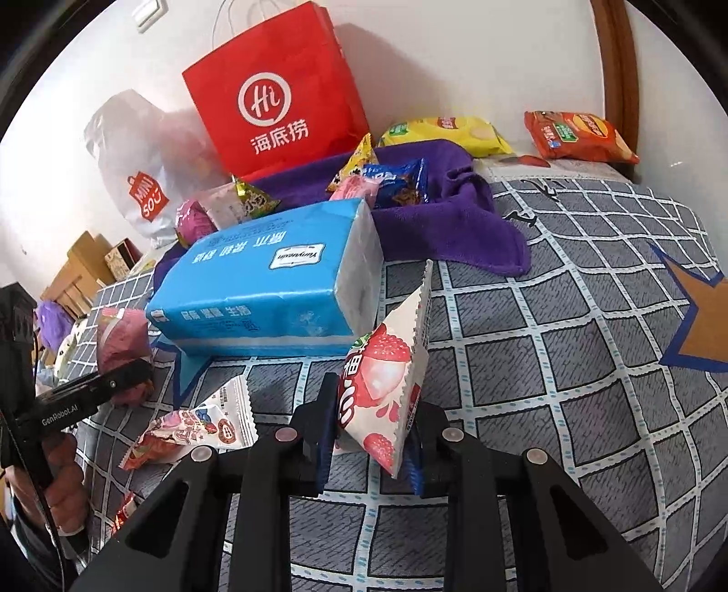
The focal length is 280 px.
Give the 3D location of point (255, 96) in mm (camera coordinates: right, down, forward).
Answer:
(-158, -293, 278)

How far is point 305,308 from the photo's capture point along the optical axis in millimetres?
121

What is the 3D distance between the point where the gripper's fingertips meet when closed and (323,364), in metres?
0.04

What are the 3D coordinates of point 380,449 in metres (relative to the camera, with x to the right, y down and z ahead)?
(0.003, 0.042, 0.077)

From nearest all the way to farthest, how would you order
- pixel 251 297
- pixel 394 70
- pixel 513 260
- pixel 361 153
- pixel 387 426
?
pixel 387 426, pixel 251 297, pixel 513 260, pixel 361 153, pixel 394 70

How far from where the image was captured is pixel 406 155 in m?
0.31

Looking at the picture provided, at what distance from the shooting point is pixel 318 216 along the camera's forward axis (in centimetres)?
15.1

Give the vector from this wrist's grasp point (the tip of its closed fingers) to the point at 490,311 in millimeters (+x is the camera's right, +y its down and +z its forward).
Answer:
(67, -36, 19)

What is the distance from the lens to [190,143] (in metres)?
0.34

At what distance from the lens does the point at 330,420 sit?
0.09 metres

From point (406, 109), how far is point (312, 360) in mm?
424

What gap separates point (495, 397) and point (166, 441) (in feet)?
0.58

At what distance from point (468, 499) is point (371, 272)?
132 mm

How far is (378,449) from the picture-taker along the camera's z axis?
77 millimetres

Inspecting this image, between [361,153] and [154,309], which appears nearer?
[154,309]

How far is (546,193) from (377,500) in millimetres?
280

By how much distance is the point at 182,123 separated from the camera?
1.091 ft

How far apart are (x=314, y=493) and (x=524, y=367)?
4.27 inches

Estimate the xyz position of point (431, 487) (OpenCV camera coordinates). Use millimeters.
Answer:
(17, 48, 64)

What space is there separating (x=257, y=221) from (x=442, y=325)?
0.449 ft

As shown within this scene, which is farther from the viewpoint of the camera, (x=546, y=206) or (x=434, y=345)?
(x=546, y=206)

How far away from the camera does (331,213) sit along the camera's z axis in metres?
0.15

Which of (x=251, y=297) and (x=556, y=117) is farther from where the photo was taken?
(x=556, y=117)

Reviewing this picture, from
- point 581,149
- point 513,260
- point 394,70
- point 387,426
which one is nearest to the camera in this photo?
point 387,426

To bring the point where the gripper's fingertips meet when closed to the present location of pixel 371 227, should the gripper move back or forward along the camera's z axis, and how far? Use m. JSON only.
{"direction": "forward", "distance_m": 0.042}

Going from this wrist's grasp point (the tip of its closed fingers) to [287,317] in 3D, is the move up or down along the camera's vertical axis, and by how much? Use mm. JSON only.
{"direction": "up", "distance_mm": 33}

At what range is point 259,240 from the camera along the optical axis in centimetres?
15.0
